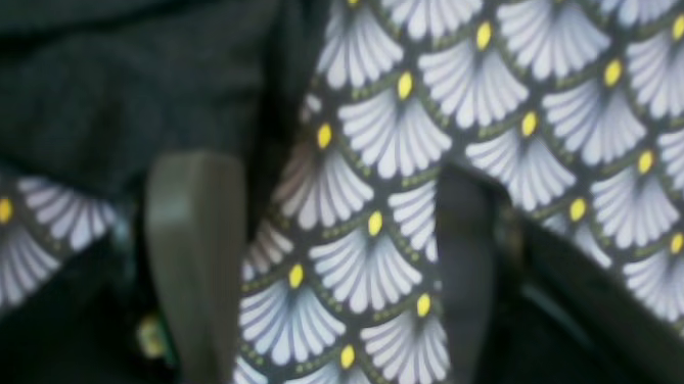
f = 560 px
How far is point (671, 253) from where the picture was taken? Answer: Approximately 17.9 cm.
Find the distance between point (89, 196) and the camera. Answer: Approximately 14.6 cm.
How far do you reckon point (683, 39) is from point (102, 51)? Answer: Approximately 16.6 cm.
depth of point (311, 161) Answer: Approximately 16.0 cm.
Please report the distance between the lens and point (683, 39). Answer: Approximately 17.5 cm.
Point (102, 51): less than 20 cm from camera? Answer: Yes.
